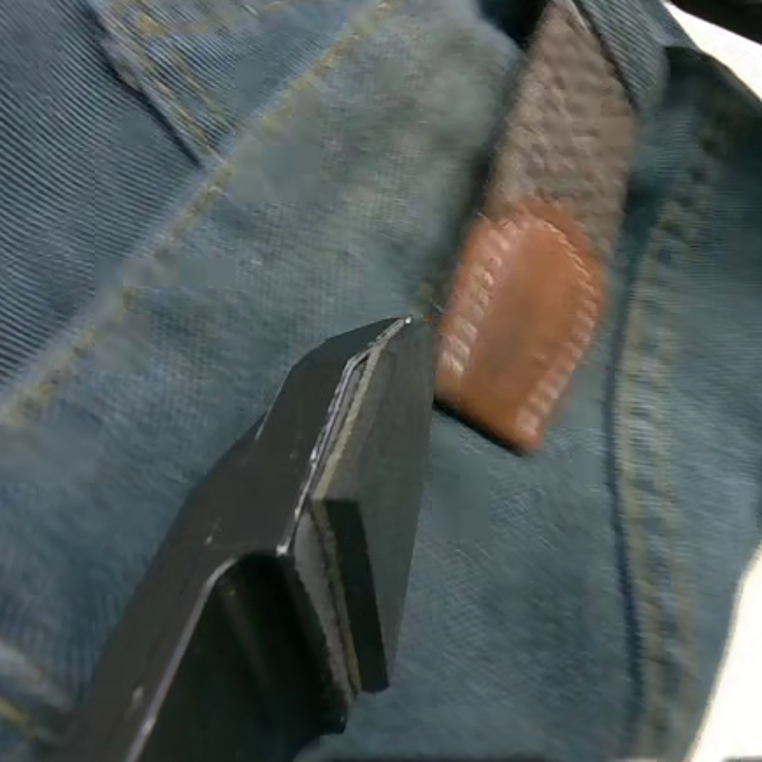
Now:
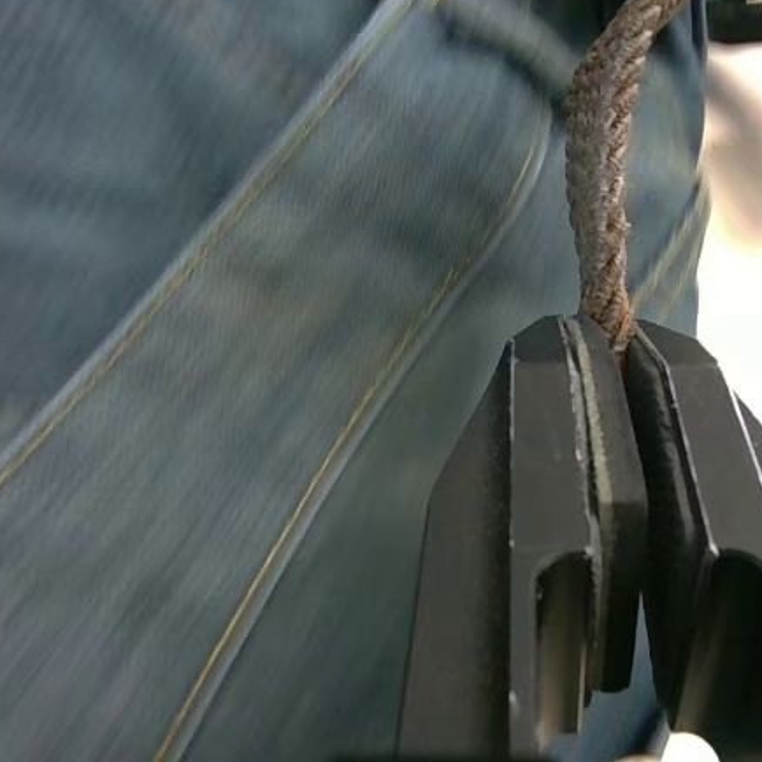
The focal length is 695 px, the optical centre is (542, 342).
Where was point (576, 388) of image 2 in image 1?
moved
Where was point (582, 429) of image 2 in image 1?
moved
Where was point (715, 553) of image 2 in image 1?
on the gripper
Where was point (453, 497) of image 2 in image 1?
on the gripper
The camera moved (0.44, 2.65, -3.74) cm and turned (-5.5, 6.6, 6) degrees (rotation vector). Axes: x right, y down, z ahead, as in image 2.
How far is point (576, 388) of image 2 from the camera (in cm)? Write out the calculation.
Match in image 1: it moved, so can't triangulate
Depth by eye ≈ 7.2 cm
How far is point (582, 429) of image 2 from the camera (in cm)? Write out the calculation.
Match in image 1: it moved, so can't triangulate
Depth by eye ≈ 6.8 cm
